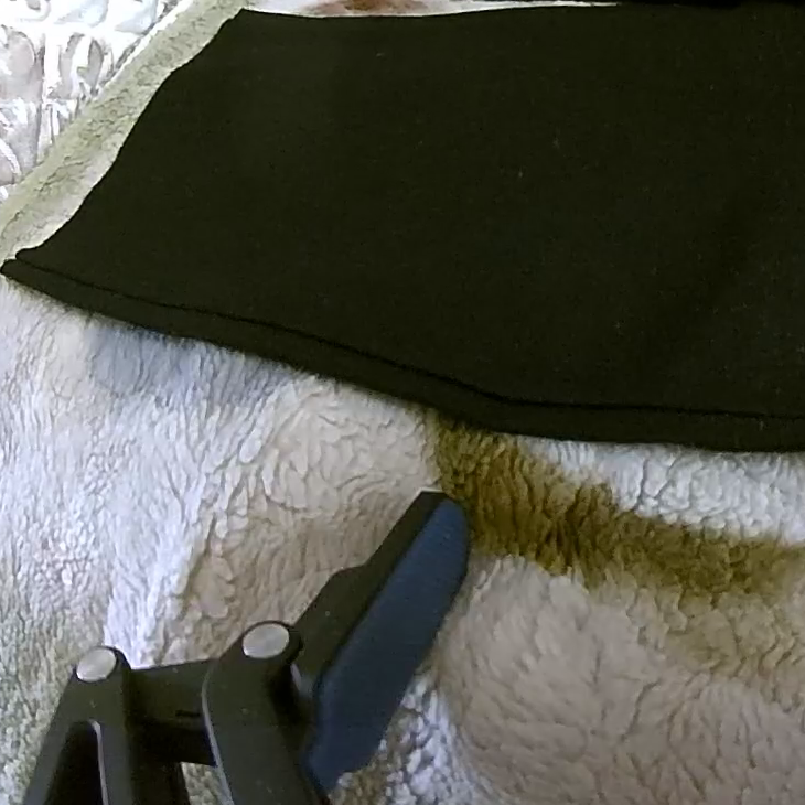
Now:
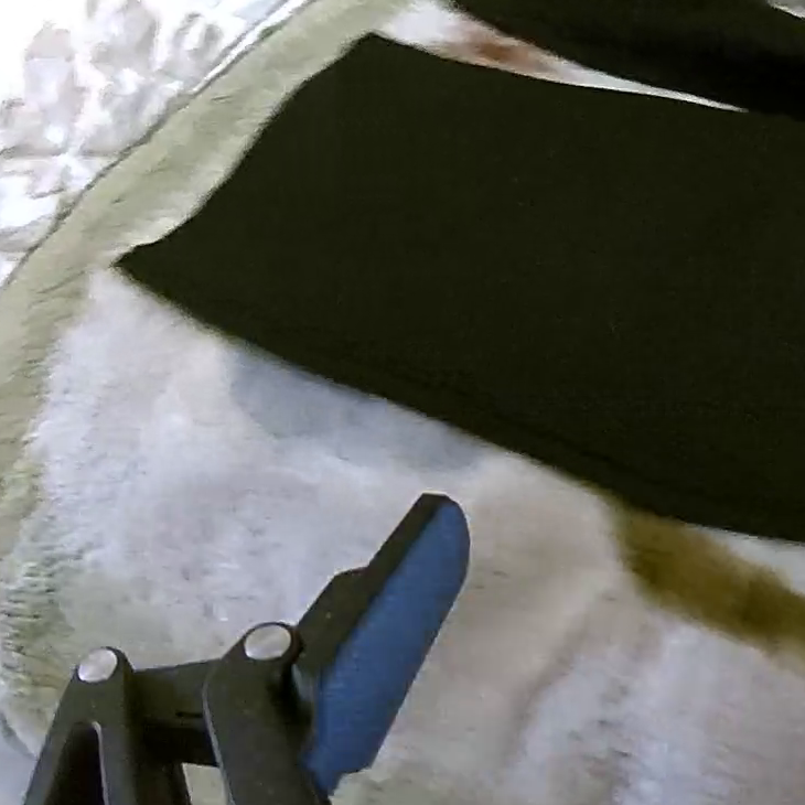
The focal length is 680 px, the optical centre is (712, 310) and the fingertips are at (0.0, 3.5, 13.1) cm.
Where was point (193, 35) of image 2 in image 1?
[79, 55]
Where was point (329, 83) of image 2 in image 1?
[202, 65]
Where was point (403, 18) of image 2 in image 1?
out of view
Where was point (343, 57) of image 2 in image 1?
[215, 38]
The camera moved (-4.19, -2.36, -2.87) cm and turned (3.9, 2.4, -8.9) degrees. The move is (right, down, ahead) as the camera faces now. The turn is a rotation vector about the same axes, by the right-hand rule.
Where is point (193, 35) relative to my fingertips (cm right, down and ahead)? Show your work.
Same point in image 1: (79, 55)
Lens distortion: too large to triangulate
Depth ≈ 20.2 cm
Right of the camera ≈ -21.4 cm
Down from the camera ≈ -11.3 cm
Offset = (right, down, depth) - fingertips = (-21.4, -11.3, 20.2) - (0.0, 3.5, 13.1) = (-21.4, -14.8, 7.1) cm
Is that point where the fingertips would close? no
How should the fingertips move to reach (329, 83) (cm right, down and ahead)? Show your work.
Same point in image 1: (202, 65)
Lens distortion: too large to triangulate
Depth ≈ 21.8 cm
Right of the camera ≈ -14.5 cm
Down from the camera ≈ -8.6 cm
Offset = (right, down, depth) - fingertips = (-14.5, -8.6, 21.8) - (0.0, 3.5, 13.1) = (-14.5, -12.1, 8.7) cm
Is that point where the fingertips would close? no
